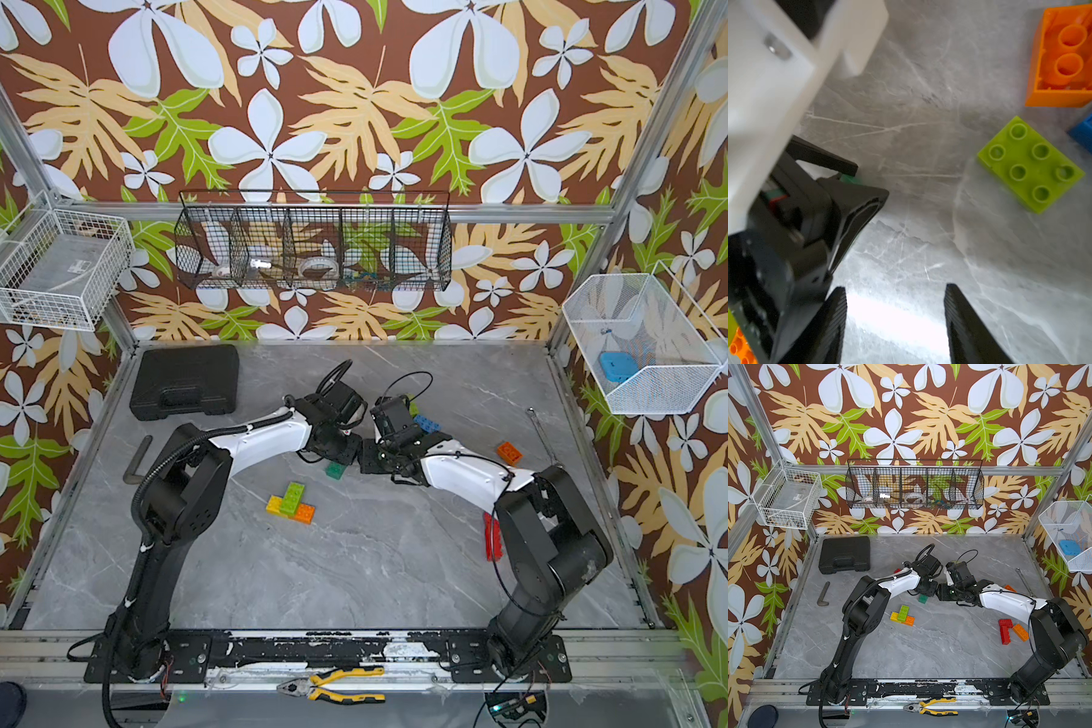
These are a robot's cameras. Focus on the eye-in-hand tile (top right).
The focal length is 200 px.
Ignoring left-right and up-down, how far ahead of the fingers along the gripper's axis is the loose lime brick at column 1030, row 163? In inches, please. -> Estimated 2.0 inches.
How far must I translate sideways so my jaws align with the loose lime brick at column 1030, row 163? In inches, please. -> 3.2 inches right, approximately.
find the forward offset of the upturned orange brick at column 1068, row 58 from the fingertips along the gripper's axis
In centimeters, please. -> Close to 7.2 centimeters.
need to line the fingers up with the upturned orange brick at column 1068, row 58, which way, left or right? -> Should be right.
